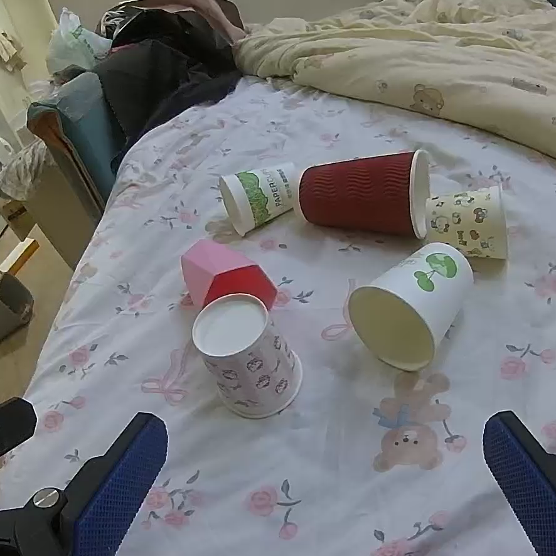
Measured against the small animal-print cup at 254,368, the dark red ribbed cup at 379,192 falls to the right in the image.
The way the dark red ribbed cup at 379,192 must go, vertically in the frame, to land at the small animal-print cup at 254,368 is down.
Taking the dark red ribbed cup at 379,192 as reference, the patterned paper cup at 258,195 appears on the left side in the photo.
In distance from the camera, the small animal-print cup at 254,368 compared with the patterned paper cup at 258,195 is closer.
